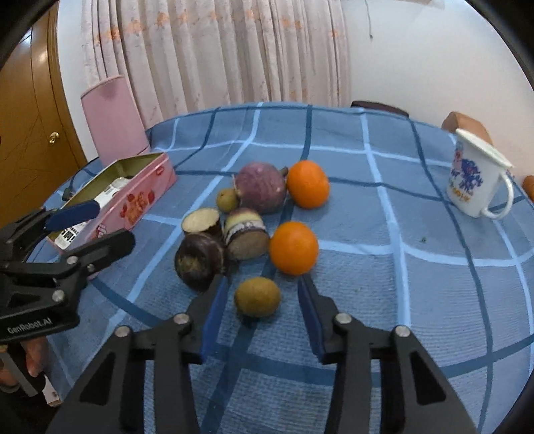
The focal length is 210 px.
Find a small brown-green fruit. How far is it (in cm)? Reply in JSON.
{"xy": [257, 296], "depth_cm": 11.7}
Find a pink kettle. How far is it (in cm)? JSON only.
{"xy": [113, 120], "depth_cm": 31.7}
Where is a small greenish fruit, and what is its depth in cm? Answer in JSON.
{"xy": [227, 199], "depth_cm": 19.6}
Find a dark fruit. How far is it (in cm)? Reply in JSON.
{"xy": [199, 255], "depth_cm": 13.3}
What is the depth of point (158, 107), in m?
0.850
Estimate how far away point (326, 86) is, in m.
1.631
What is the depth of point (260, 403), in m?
0.085
